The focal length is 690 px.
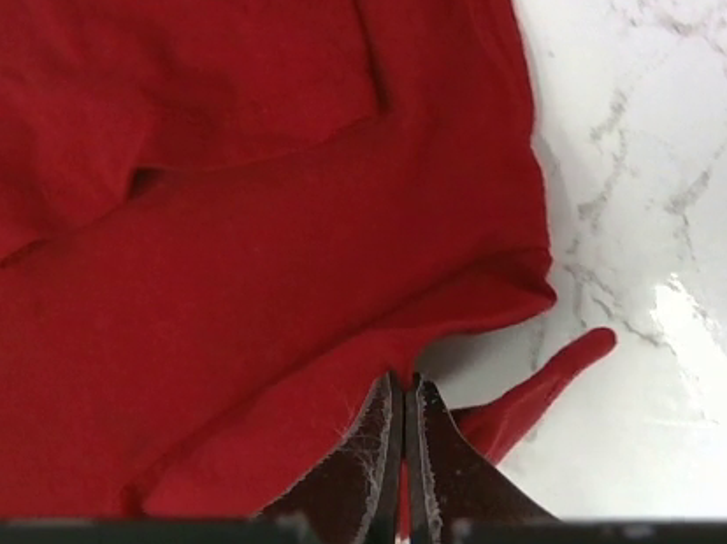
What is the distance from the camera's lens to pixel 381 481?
0.292 feet

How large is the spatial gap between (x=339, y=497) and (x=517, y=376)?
0.480 feet

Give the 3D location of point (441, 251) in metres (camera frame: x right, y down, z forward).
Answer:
(0.026, -0.006, 0.225)

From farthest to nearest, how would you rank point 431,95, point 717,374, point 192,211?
point 192,211 → point 431,95 → point 717,374

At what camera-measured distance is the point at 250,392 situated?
9.80 inches

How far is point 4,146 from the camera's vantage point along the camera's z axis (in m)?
0.276

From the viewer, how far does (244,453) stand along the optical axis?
0.789 ft

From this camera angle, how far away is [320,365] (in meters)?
0.232

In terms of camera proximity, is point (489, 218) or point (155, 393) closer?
point (489, 218)

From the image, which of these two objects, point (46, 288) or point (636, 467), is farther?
point (46, 288)

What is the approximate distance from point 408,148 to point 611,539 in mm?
205

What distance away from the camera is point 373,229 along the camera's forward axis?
23.4cm

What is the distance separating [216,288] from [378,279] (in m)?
0.062

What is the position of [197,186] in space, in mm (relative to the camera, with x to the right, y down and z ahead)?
(-60, -31, 255)

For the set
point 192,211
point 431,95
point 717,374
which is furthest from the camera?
point 192,211

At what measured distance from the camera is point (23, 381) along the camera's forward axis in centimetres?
28.2

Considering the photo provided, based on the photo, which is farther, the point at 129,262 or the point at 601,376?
the point at 129,262

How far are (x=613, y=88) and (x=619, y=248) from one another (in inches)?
1.96

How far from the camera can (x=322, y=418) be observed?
0.228 m

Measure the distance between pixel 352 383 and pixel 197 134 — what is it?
0.101 m

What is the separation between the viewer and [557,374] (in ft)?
0.665

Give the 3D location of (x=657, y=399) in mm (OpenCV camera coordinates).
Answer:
(92, 40, 205)

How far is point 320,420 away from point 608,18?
0.158 metres
